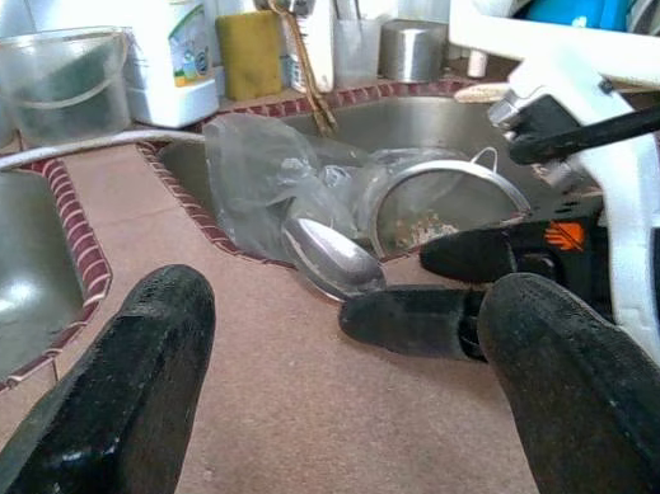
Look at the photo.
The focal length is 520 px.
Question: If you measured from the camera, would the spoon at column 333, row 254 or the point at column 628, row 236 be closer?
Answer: the point at column 628, row 236

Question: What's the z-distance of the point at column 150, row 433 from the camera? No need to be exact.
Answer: 7 cm

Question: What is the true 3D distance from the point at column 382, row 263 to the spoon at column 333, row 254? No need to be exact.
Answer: 4 cm

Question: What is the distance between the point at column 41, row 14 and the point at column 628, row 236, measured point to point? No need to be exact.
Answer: 55 cm

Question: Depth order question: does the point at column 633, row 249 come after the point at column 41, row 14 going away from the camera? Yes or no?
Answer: no

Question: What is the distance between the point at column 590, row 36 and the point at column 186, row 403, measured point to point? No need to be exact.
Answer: 56 cm

